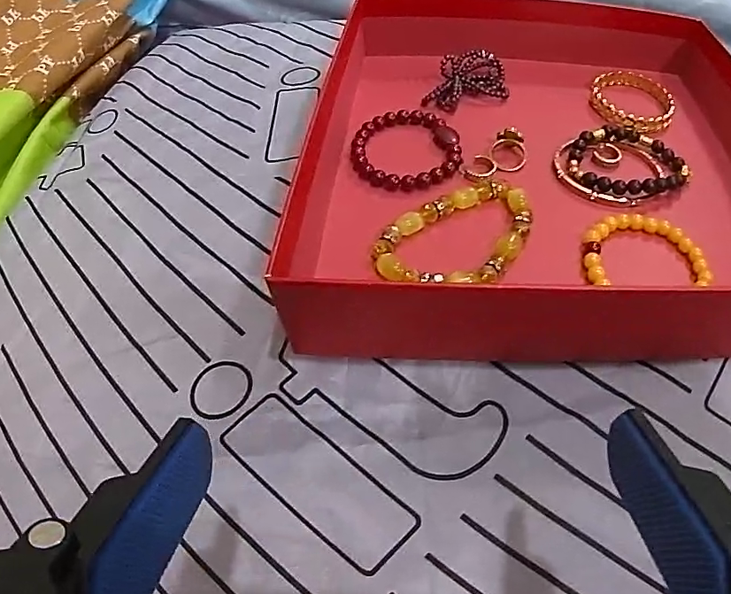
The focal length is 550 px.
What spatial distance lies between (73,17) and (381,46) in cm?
26.7

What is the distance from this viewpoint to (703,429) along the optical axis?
0.178m

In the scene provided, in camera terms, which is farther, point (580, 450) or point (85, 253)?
point (85, 253)

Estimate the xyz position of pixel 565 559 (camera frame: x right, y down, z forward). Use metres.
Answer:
(0.065, 0.089, 0.159)

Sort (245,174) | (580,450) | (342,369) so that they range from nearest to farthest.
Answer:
(580,450) < (342,369) < (245,174)

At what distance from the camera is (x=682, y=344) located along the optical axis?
0.184 m

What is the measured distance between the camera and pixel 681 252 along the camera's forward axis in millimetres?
226

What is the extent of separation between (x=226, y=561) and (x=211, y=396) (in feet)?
0.217

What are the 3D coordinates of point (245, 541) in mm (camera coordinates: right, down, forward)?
(-42, 85, 173)

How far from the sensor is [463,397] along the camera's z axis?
0.199 metres

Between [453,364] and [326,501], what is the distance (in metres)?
0.071

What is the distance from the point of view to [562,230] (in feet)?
0.795

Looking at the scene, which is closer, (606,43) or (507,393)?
(507,393)

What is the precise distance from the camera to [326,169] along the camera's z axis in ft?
0.833

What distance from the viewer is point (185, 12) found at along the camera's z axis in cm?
47.2

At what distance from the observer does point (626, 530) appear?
0.529 ft

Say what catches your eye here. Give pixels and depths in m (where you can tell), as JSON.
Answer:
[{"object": "orange bead bracelet", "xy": [644, 250]}, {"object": "gold bangle", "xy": [633, 103]}, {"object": "red tray", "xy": [565, 324], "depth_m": 0.177}, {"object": "dark red bead bracelet", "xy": [405, 140]}, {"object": "dark beaded bow", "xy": [469, 81], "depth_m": 0.308}, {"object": "yellow chunky bracelet", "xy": [456, 244]}]

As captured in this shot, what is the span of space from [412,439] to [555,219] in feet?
0.420
